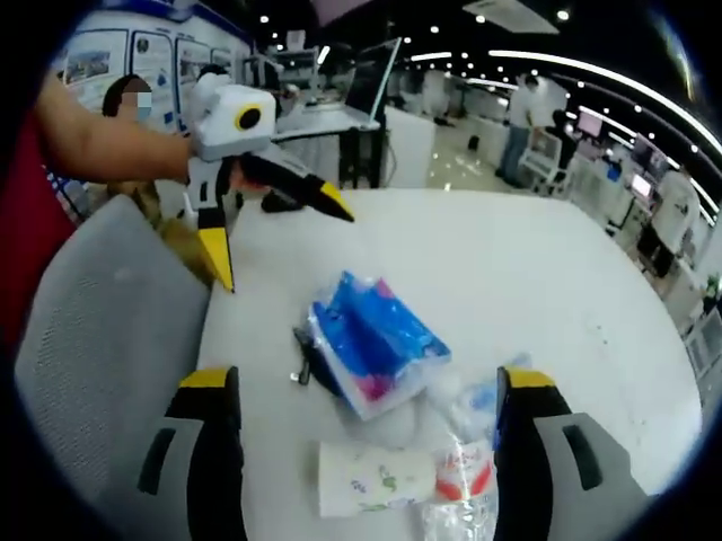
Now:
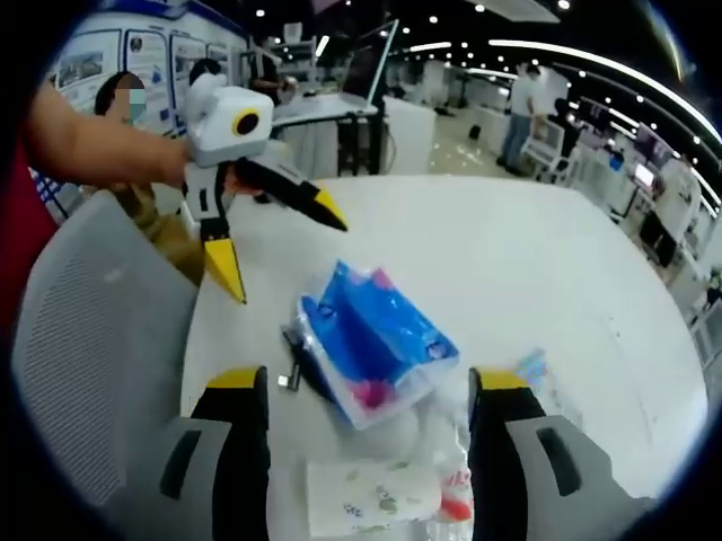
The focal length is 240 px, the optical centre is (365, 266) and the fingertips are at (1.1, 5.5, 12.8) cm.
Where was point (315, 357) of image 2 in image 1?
[324, 355]
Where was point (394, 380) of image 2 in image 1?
[394, 374]
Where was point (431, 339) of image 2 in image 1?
[427, 341]
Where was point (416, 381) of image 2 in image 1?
[414, 377]
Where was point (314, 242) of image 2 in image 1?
[321, 254]
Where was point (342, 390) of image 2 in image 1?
[348, 384]
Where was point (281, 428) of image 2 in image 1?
[292, 419]
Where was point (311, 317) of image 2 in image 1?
[321, 319]
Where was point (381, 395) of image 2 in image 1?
[383, 388]
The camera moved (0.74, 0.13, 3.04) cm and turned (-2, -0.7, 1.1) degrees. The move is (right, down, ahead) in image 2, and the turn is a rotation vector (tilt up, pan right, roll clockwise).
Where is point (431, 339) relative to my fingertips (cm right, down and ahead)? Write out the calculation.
In image 1: (427, 341)
Lens distortion: small
Corrected for the turn = (427, 341) rotated by (2, 0.7, -1.1) degrees = (431, 331)
Shift in y = 331 - 339 = -8 px, too small to triangulate
Depth ~ 19.2 cm
Right of the camera ~ 5.6 cm
Down from the camera ~ 6.3 cm
Offset = (right, down, depth) - fingertips = (5.6, 6.3, 19.2) - (1.1, 5.5, 12.8) = (4.5, 0.8, 6.4) cm
Between the fingers? no
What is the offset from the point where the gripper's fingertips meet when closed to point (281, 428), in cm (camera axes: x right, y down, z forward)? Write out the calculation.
In image 1: (292, 419)
Lens distortion: too large to triangulate
Depth ~ 15.9 cm
Right of the camera ~ -7.1 cm
Down from the camera ~ 13.8 cm
Offset = (right, down, depth) - fingertips = (-7.1, 13.8, 15.9) - (1.1, 5.5, 12.8) = (-8.2, 8.3, 3.1) cm
Between the fingers? no
